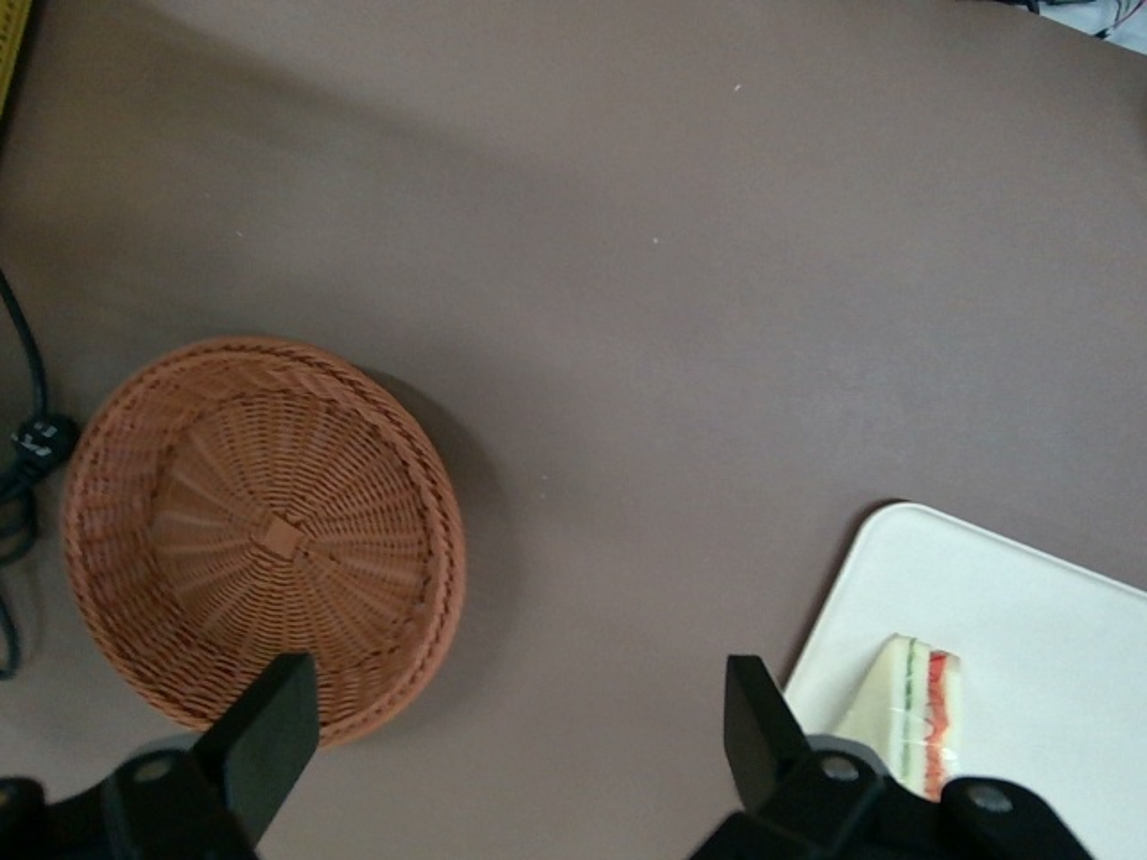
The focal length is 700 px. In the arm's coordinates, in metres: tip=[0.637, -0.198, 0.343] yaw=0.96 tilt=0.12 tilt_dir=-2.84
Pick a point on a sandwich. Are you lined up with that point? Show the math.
Sandwich: pixel (916, 708)
Spot straight below the gripper: (603, 467)
Offset right in the image ≈ 0.209 m
Offset up in the image ≈ -0.158 m
Image right, in the arm's axes = (cos(yaw), sin(yaw)) = (cos(0.96), sin(0.96)) = (0.574, 0.819)
Image up, in the arm's axes = (-sin(yaw), cos(yaw)) = (-0.819, 0.574)
Move = offset right × image right + offset up × image up = 0.209 × (0.574, 0.819) + (-0.158) × (-0.819, 0.574) = (0.249, 0.080) m
New position = tip + move = (0.637, -0.198) + (0.249, 0.080) = (0.886, -0.118) m
Length of the move = √(0.249² + 0.080²) = 0.262 m
Lined up (within 0.02 m)? 0.262 ≥ 0.02, so no
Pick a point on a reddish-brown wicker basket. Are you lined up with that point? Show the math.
Reddish-brown wicker basket: pixel (262, 538)
Spot straight below the gripper: (603, 467)
Offset right in the image ≈ -0.253 m
Offset up in the image ≈ -0.052 m
Image right, in the arm's axes = (cos(yaw), sin(yaw)) = (cos(0.96), sin(0.96)) = (0.574, 0.819)
Image up, in the arm's axes = (-sin(yaw), cos(yaw)) = (-0.819, 0.574)
Move = offset right × image right + offset up × image up = -0.253 × (0.574, 0.819) + (-0.052) × (-0.819, 0.574) = (-0.103, -0.237) m
New position = tip + move = (0.637, -0.198) + (-0.103, -0.237) = (0.534, -0.435) m
Length of the move = √((-0.103)² + (-0.237)²) = 0.258 m
Lined up (within 0.02 m)? 0.258 ≥ 0.02, so no
